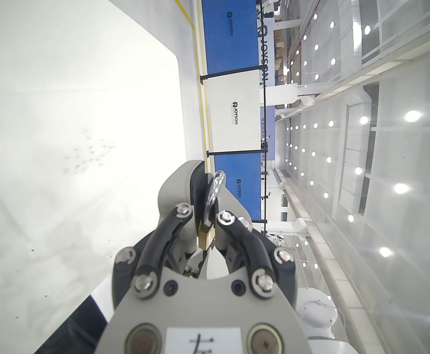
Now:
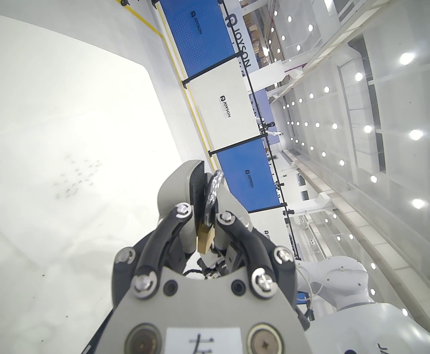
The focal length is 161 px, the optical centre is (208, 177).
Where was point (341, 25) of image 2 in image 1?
[362, 68]
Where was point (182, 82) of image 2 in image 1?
[200, 77]
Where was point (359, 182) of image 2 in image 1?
[336, 218]
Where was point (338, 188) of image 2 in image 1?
[316, 218]
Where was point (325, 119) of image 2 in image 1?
[321, 150]
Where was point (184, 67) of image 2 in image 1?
[206, 63]
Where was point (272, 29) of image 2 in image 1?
[297, 52]
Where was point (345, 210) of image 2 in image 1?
[317, 240]
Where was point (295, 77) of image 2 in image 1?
[305, 104]
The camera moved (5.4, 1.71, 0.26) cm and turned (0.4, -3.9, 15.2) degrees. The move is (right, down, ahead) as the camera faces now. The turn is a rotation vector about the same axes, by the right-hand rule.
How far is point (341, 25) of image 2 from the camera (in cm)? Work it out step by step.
Match in image 1: (362, 68)
Lens distortion: too large to triangulate
Depth by eye ≈ 501.0 cm
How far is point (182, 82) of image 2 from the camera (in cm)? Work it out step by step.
Match in image 1: (200, 77)
Lens distortion: small
With the camera's turn undone = (200, 77) rotated by (-0.4, 3.9, -15.2) degrees = (185, 83)
Shift in x = 185 − 182 = 3 px, too small to triangulate
Depth by eye ≈ 292.9 cm
